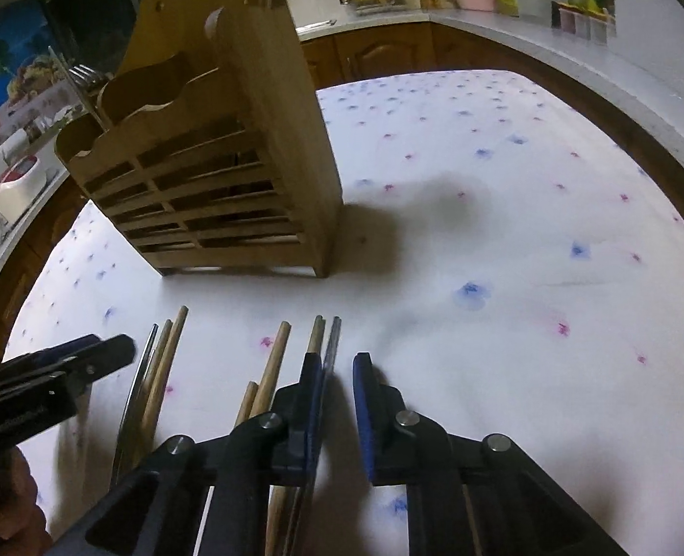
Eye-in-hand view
Is the surface at x=177, y=136 in excess of 200 millimeters from the lens?
Answer: no
Say the depth of the surface at x=164, y=413. Measure in mm.
Answer: 131
how far the surface at x=350, y=423 from the surface at x=451, y=252
Measure in mm.
Answer: 98
Judge whether the surface at x=451, y=252 lies more than 120 millimeters away from the camera.
Answer: yes
Looking at this photo, what's the depth of the surface at x=531, y=324 in mm?
Answer: 116
Give me the depth of the surface at x=350, y=423. Measure in mm.
Answer: 112
Please tell me the depth of the surface at x=349, y=353 as seen from the camera. Measure in mm.
Answer: 132
Camera distance of the surface at x=158, y=389 in mm?
Answer: 141
